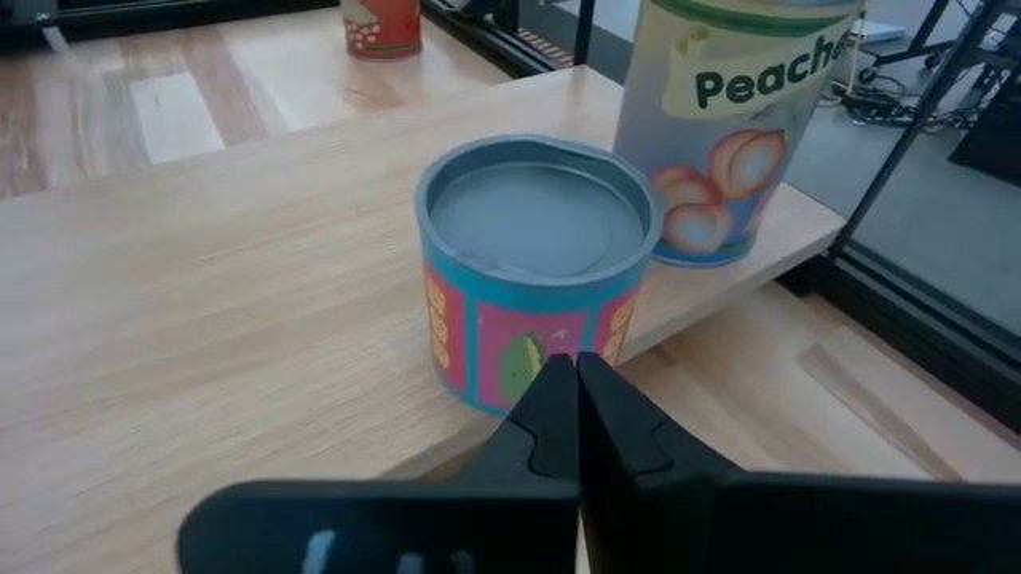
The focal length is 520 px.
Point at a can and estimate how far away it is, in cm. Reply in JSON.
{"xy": [731, 56], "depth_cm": 15.4}
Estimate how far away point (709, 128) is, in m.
0.170
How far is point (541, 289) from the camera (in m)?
0.120
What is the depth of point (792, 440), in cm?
20.4
